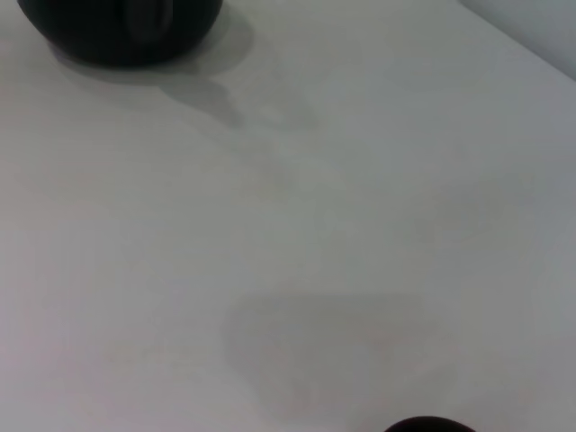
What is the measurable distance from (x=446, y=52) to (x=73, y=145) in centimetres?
26.1

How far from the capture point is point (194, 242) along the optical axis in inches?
10.26

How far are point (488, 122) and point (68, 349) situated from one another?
26.7 centimetres

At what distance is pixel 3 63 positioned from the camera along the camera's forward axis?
0.345 metres

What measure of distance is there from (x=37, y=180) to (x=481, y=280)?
22.6cm

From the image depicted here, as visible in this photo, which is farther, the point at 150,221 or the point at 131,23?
the point at 131,23

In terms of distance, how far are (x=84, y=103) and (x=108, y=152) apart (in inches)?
1.86

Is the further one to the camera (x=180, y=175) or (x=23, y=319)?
(x=180, y=175)

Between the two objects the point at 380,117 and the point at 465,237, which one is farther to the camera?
the point at 380,117

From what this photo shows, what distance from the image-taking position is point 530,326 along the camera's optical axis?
0.243 m

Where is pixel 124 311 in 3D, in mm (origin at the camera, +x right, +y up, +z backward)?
(-72, -40, -233)

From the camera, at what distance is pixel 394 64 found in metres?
0.379

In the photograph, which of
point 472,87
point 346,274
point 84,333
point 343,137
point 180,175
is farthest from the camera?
point 472,87

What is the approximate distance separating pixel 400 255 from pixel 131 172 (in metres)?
0.146

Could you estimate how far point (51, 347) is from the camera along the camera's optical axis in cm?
22.0

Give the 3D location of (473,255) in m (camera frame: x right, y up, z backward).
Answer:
(0.088, -0.019, -0.268)

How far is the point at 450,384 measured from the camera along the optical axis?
0.221 meters

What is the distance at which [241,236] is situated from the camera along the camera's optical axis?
0.871 ft

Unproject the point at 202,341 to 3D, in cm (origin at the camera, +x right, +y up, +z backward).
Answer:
(-3.8, -5.1, -22.6)

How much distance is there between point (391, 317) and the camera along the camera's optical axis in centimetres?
24.1

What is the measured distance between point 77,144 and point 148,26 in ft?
0.245

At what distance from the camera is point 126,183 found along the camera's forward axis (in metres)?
0.284

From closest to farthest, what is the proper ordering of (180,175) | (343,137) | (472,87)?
1. (180,175)
2. (343,137)
3. (472,87)
